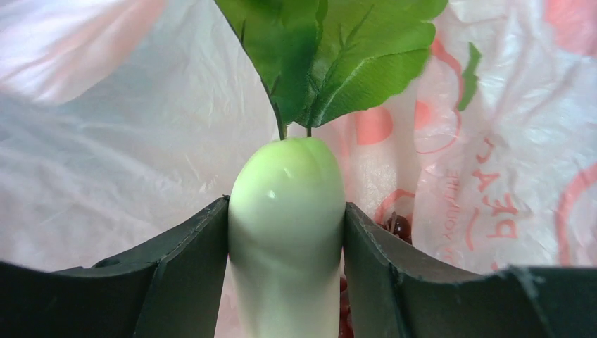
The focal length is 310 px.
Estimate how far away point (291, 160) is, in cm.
12.5
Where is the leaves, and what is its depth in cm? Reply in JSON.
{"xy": [331, 56], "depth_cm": 12.1}
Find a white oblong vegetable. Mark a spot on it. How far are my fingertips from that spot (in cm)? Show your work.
Where the fingertips would meet: pixel (286, 207), depth ≈ 14.9 cm
White oblong vegetable: pixel (285, 239), depth ≈ 11.7 cm
Ahead = object depth − fingertip depth = 11.7 − 14.9 = -3.2 cm
Right of the fingertips ≈ 0.1 cm
Down from the fingertips ≈ 0.9 cm
Distance = √(ahead² + right² + down²) = √((-3.2)² + 0.1² + 0.9²) = 3.3 cm
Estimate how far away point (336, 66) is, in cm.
12.2
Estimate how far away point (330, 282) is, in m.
0.13
